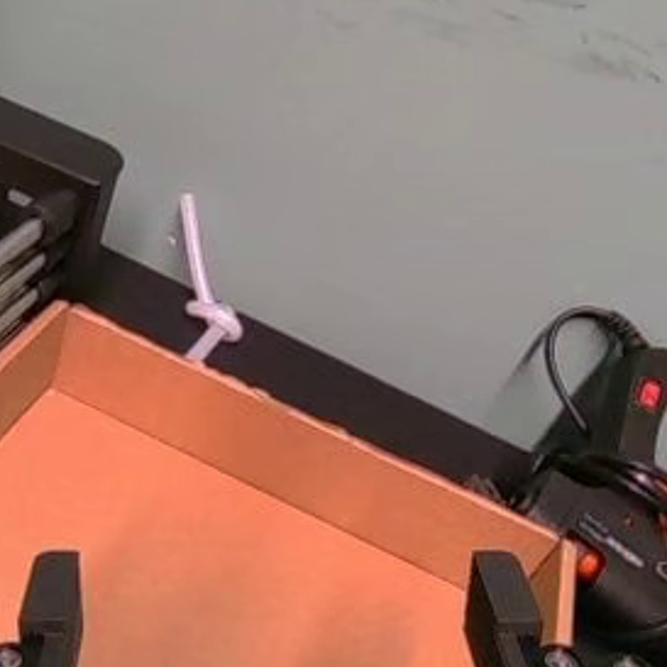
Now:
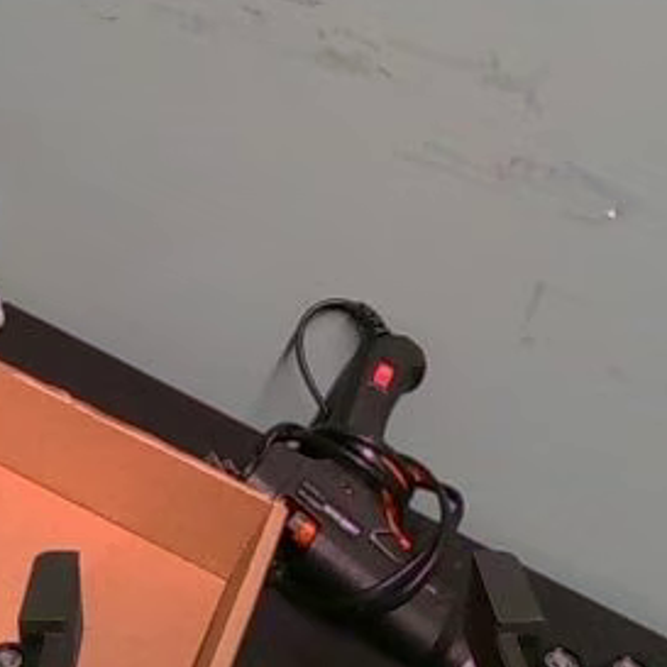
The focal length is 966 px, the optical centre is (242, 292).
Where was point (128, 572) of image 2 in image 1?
[413, 607]
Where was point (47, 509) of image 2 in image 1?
[325, 542]
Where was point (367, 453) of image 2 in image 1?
[642, 478]
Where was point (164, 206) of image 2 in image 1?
[403, 215]
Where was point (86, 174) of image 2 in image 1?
[320, 184]
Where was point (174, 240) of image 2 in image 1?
[412, 249]
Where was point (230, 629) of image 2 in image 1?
out of view
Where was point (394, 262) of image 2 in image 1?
[653, 271]
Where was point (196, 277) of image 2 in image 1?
[434, 285]
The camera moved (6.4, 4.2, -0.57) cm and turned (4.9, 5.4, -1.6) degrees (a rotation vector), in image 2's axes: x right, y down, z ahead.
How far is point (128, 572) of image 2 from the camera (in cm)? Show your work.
In image 1: (413, 607)
Lens distortion: small
With the camera's turn undone = (413, 607) rotated by (-4.9, -5.4, 1.6) degrees = (314, 700)
Disparity in x = 314 - 128 = 186 px
Pixels from centre = 314 - 242 = 72 px
Depth = (focal length × move right - pixels from centre × move ahead) / disparity = (966 × 6.4 - 72 × (-0.57)) / 186 = (6182.4 - (-41.04)) / 186 = 6223.44 / 186 = 33.5 cm
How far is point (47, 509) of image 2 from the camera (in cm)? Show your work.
In image 1: (325, 542)
Lens distortion: small
With the camera's turn undone = (325, 542) rotated by (-4.9, -5.4, 1.6) degrees = (226, 632)
Disparity in x = 226 - 47 = 179 px
Pixels from centre = 226 - 242 = -16 px
Depth = (focal length × move right - pixels from centre × move ahead) / disparity = (966 × 6.4 - (-16) × (-0.57)) / 179 = (6182.4 - 9.12) / 179 = 6173.28 / 179 = 34.5 cm
